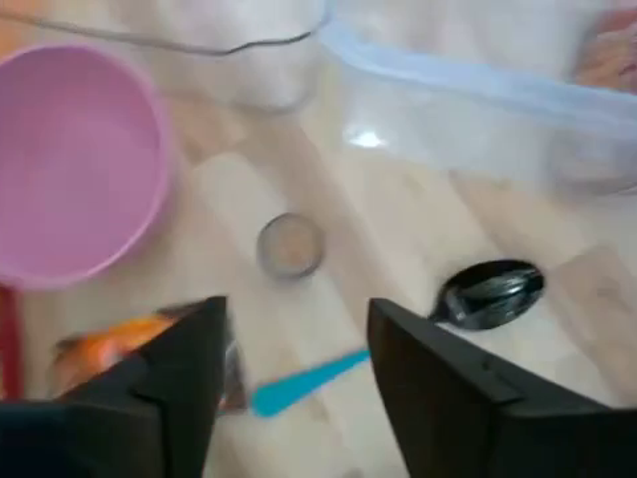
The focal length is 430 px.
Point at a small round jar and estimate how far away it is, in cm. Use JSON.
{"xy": [289, 246], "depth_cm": 30.7}
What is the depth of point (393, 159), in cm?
30.8
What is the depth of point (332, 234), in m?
0.305
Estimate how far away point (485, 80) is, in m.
0.309
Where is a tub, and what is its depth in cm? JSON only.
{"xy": [523, 98], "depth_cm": 30.5}
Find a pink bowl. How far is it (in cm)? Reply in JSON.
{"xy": [51, 158], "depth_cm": 31.9}
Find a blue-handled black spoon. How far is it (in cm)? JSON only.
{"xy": [491, 292], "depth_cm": 27.6}
